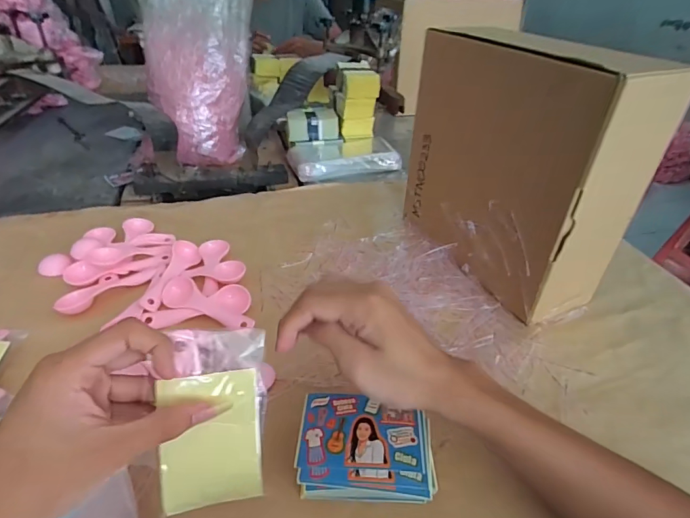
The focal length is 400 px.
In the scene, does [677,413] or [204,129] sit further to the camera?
[204,129]

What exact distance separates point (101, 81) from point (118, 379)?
1.15 m

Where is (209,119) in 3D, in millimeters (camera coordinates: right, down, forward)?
(-226, -234, 684)

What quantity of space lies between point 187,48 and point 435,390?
0.64 metres

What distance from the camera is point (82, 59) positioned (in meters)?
1.07

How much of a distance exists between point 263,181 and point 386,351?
0.49 m

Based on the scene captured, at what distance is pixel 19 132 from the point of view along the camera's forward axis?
828 mm

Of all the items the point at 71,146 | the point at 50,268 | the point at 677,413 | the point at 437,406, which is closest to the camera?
the point at 437,406

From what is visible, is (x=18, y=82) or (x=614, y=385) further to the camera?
(x=18, y=82)

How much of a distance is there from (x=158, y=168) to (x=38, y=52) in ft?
1.20

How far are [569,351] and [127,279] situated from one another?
0.49 metres

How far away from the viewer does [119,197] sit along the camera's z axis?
25.19 inches

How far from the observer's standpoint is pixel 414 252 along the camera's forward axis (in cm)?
52.0

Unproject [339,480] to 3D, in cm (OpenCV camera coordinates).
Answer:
(-0.3, 15.2, 27.8)

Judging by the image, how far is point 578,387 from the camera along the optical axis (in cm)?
36.7

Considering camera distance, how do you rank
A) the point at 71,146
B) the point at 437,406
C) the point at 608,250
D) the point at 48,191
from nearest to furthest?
1. the point at 437,406
2. the point at 608,250
3. the point at 48,191
4. the point at 71,146

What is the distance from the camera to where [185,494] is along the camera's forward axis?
257 millimetres

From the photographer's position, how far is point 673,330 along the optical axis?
413mm

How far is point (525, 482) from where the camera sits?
0.885ft

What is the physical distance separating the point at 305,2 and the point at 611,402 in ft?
5.79

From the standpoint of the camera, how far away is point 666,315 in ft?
1.37

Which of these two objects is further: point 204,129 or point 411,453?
point 204,129

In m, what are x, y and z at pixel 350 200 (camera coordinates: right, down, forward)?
(0.009, -0.092, 0.639)
